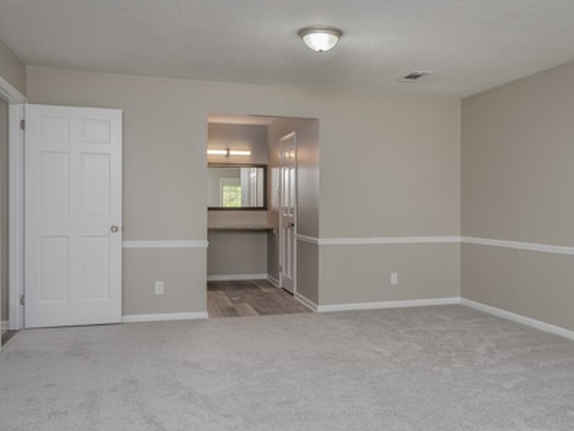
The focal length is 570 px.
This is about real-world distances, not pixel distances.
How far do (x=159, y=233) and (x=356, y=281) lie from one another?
6.91 feet

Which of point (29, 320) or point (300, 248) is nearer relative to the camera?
point (29, 320)

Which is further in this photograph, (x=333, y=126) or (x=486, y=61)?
(x=333, y=126)

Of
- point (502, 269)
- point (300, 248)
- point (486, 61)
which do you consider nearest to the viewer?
point (486, 61)

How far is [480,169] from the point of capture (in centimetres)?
601

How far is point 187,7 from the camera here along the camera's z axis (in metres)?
3.66

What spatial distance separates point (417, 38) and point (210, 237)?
513 centimetres

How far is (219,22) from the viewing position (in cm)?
393

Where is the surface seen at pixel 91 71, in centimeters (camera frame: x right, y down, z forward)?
(-181, -134, 548)

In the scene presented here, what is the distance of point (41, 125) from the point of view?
5252 millimetres

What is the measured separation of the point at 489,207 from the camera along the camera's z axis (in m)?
5.85

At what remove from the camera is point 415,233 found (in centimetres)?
628

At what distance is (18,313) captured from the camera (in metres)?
5.26

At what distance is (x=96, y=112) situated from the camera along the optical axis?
536cm

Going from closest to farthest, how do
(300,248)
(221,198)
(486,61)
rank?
(486,61) → (300,248) → (221,198)

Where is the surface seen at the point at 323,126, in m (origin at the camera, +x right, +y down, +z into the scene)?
(0.39, -0.95, 6.06)

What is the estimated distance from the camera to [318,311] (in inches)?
235

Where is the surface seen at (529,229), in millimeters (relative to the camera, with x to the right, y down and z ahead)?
(2301, 129, 5190)

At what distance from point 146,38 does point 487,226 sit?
3.81 meters

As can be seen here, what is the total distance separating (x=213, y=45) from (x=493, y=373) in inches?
125

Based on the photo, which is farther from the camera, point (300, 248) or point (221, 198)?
point (221, 198)

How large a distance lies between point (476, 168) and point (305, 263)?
7.21 ft

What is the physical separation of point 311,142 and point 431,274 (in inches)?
79.1
